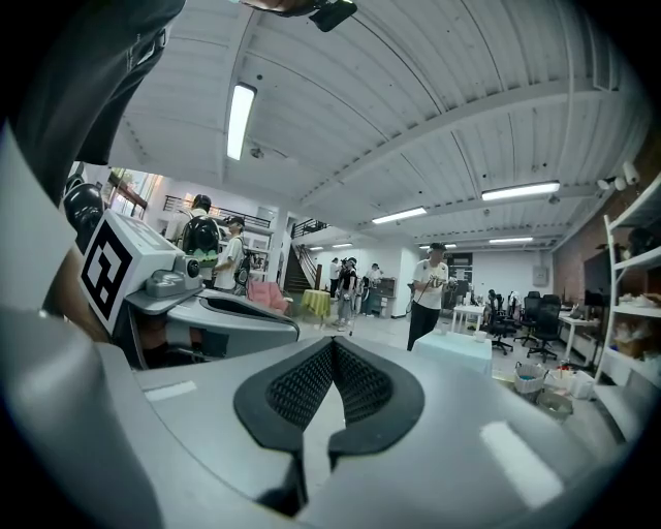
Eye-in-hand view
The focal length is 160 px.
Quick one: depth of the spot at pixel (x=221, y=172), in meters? About 2.386 meters.
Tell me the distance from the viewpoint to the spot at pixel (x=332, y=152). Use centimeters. Approximately 208.7 centimeters.
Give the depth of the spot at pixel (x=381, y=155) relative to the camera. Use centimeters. 175.2 centimeters from the camera.
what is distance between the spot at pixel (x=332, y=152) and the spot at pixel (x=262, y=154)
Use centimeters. approx 101.2 centimeters
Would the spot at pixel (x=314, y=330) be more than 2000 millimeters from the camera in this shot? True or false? true
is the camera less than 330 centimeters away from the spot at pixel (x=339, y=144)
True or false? true
